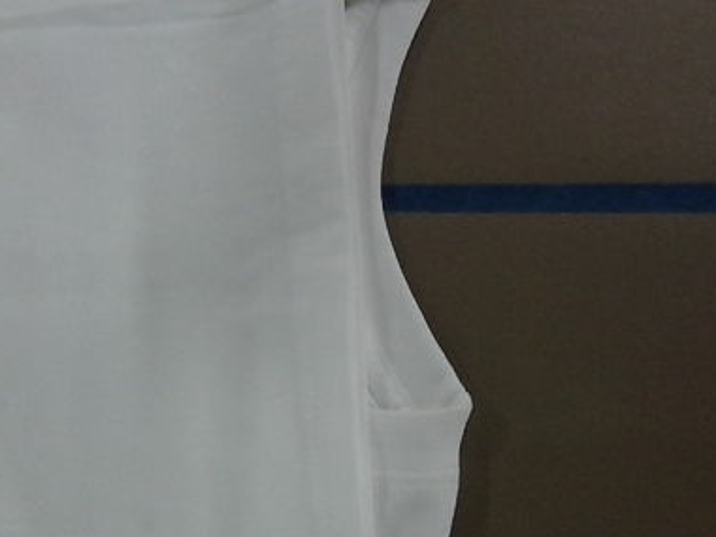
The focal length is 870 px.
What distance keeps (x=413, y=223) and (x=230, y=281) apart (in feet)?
0.221

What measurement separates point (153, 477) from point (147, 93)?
139mm

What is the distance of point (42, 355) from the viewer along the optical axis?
322 millimetres

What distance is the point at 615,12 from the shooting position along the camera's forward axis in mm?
295

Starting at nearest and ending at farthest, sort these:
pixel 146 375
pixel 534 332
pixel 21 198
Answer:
1. pixel 534 332
2. pixel 146 375
3. pixel 21 198

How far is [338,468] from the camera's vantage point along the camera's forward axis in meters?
0.290

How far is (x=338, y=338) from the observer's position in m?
0.296

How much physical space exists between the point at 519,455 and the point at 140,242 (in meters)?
0.153

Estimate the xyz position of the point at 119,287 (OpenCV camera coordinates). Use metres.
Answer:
(-0.086, 0.007, 0.318)

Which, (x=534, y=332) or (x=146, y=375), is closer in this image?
(x=534, y=332)

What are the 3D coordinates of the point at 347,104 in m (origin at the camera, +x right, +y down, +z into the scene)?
(-0.004, -0.057, 0.308)

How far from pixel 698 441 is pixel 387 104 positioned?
15.2cm

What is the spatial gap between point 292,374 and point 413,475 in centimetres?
5.4

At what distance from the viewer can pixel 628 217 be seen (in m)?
0.285

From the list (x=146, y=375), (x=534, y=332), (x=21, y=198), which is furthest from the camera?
(x=21, y=198)

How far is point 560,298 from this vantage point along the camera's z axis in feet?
0.936

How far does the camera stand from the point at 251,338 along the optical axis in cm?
30.4

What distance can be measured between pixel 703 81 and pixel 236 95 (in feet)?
0.526

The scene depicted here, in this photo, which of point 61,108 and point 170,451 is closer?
point 170,451

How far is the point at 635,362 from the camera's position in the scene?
27.8 centimetres

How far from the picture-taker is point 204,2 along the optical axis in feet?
1.069

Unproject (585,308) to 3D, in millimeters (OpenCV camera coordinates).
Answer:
(74, 13, 283)

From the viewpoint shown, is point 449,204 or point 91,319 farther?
point 91,319
